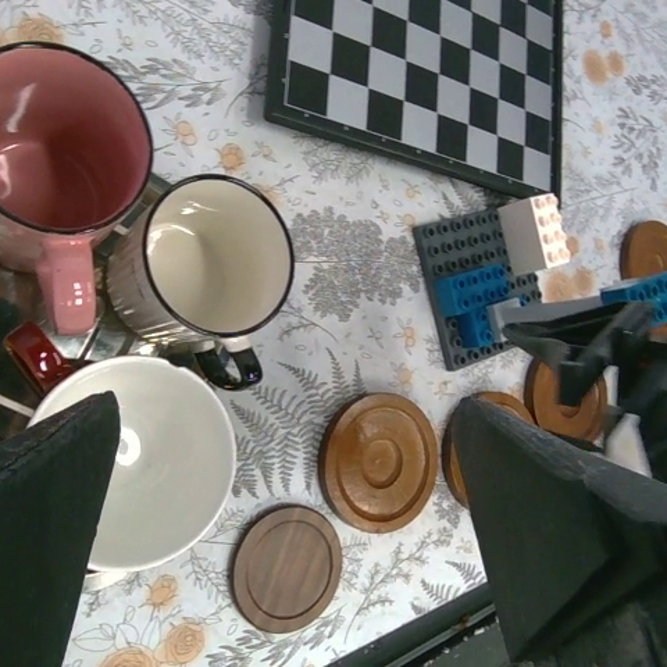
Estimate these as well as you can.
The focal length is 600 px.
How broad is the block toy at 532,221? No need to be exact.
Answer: 50 millimetres
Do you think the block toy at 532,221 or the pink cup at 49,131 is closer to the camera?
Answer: the pink cup
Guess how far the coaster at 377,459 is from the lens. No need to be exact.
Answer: 472 millimetres
